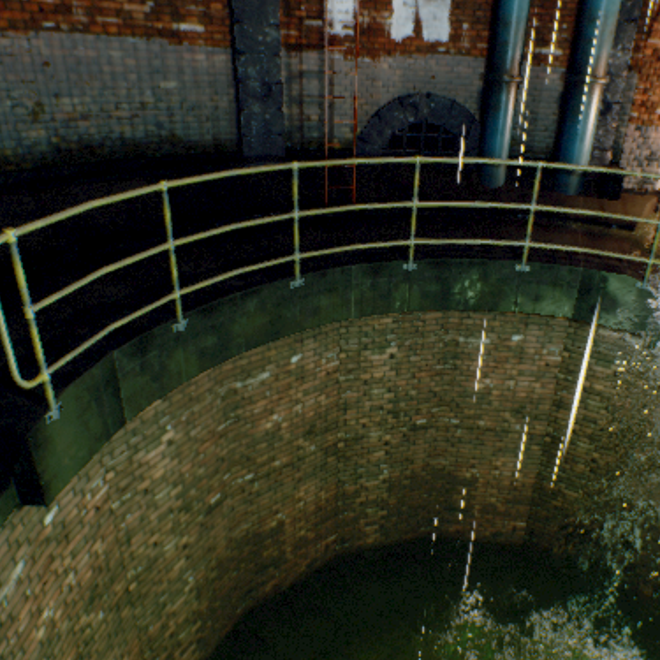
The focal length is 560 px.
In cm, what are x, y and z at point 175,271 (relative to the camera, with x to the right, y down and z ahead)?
(-131, -51, 509)

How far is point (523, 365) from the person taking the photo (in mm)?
7669

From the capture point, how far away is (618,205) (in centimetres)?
850

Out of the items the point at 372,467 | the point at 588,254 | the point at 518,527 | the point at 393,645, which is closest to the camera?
the point at 588,254

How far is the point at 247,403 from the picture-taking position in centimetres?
689

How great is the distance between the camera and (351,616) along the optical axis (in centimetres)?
991

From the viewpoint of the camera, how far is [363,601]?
979 centimetres

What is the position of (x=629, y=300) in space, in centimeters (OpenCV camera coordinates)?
(366, -37, 644)

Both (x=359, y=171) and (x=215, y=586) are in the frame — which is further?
(x=359, y=171)

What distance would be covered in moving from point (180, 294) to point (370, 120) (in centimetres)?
537

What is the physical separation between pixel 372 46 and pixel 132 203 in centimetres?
438

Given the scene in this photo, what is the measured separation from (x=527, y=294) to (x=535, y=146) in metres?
3.72

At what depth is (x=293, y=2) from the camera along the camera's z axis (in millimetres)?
8242

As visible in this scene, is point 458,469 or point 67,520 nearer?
point 67,520

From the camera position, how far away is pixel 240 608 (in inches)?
323

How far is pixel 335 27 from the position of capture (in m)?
8.53

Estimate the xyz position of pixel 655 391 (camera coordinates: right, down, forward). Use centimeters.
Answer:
(430, 81, 695)

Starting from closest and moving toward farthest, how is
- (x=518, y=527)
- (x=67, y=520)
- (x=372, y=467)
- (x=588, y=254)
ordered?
(x=67, y=520)
(x=588, y=254)
(x=372, y=467)
(x=518, y=527)

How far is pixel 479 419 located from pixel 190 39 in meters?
6.76

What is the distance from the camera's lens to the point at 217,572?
24.5 ft

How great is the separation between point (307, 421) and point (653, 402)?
15.1ft

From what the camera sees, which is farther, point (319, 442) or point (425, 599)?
point (425, 599)

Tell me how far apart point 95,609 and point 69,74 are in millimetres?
6076
